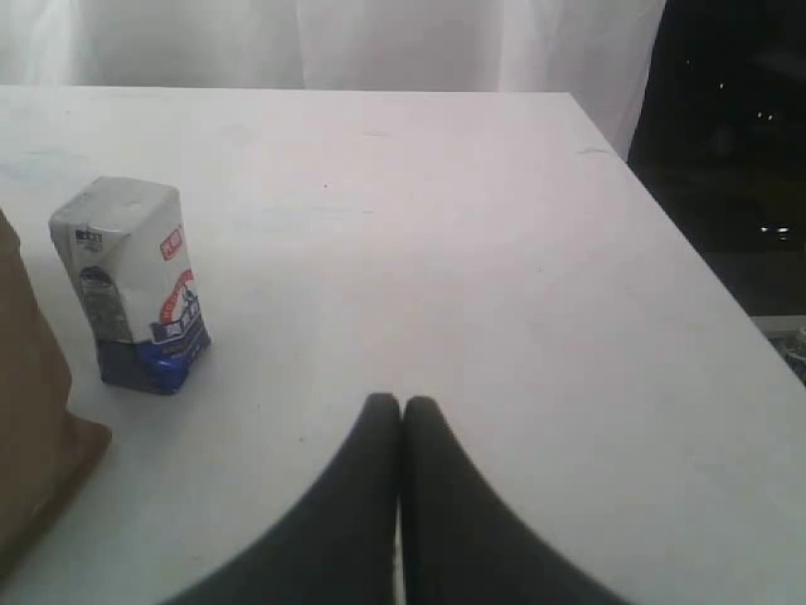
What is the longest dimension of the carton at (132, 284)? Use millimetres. 116
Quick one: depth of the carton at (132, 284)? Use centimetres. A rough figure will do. 30
